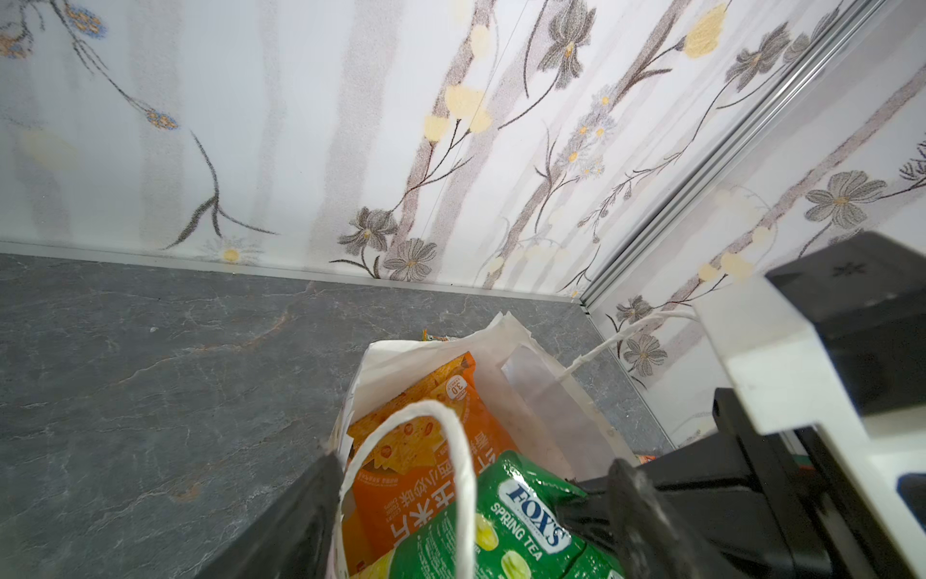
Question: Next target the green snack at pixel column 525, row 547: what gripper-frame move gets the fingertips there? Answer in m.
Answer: Right 0.025 m, down 0.080 m, forward 0.021 m.

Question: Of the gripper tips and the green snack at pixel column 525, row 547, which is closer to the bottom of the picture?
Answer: The green snack at pixel column 525, row 547.

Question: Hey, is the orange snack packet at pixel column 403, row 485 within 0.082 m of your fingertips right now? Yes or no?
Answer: No.

